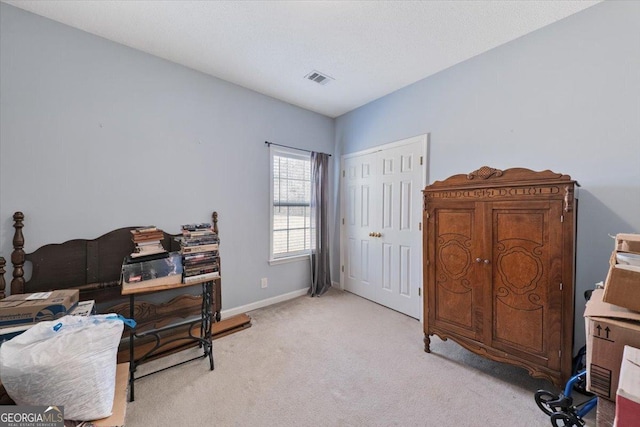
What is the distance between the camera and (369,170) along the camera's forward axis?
343cm

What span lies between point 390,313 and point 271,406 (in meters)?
1.87

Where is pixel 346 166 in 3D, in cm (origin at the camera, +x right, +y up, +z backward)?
(41, 73, -379)

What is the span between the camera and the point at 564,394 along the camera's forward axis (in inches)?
57.1

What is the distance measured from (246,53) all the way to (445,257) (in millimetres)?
2631

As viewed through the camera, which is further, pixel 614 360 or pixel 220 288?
pixel 220 288

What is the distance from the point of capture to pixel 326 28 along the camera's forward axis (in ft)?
6.61

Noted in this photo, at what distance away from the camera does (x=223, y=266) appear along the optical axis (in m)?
2.85

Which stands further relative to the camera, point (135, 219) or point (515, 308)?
point (135, 219)

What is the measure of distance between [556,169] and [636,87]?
0.64 metres

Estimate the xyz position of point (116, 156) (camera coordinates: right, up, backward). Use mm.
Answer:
(-1847, 517, -2230)

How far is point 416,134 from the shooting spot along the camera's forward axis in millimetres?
2904

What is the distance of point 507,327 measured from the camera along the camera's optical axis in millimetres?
1796

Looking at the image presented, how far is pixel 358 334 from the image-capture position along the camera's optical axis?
2.55 metres

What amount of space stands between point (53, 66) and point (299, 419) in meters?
3.20

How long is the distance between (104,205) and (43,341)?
153 centimetres

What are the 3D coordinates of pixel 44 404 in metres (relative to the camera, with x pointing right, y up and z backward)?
(-1.07, -0.74, -0.95)

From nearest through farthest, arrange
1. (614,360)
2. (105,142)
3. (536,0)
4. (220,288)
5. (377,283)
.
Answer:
(614,360)
(536,0)
(105,142)
(220,288)
(377,283)

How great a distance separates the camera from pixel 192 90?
262 centimetres

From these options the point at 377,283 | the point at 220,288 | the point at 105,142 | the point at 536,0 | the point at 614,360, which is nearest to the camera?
the point at 614,360

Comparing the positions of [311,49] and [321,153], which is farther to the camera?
[321,153]

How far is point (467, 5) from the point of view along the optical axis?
1.77 metres

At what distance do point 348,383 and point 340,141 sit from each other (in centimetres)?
316
